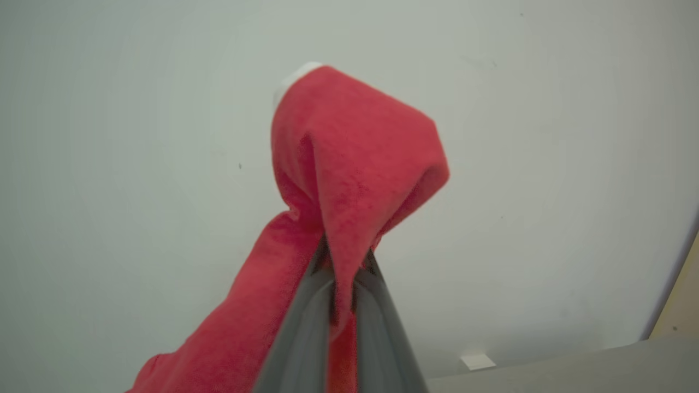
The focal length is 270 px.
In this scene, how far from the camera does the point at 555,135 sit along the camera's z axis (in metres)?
0.48

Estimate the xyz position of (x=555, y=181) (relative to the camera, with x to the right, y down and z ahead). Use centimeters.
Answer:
(40.7, -7.2, 51.1)

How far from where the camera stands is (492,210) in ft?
1.66

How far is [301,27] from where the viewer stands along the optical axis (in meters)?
0.38

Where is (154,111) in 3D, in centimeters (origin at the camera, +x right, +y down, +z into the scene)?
(-28.4, -15.7, 38.3)

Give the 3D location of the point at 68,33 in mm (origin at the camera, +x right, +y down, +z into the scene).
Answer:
(-389, -257, 340)

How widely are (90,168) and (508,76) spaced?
0.69m

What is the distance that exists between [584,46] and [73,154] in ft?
2.84

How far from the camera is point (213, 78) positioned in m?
0.38

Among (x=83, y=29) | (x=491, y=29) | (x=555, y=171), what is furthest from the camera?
(x=555, y=171)

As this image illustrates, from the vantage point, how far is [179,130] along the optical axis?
39.5 centimetres

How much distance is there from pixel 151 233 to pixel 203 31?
0.32 meters

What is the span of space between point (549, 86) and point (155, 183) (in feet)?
2.24

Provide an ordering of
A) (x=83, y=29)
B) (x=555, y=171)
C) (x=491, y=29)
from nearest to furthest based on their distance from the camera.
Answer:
1. (x=83, y=29)
2. (x=491, y=29)
3. (x=555, y=171)

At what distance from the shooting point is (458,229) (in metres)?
0.51

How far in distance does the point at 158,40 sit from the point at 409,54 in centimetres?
36.7

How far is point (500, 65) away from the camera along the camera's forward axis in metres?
0.44

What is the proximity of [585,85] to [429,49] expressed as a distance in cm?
31.3

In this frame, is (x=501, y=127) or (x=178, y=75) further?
(x=501, y=127)

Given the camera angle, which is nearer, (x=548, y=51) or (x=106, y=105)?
(x=106, y=105)

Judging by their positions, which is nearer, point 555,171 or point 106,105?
point 106,105

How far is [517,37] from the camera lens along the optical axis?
431mm

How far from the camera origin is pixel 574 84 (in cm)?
46.3
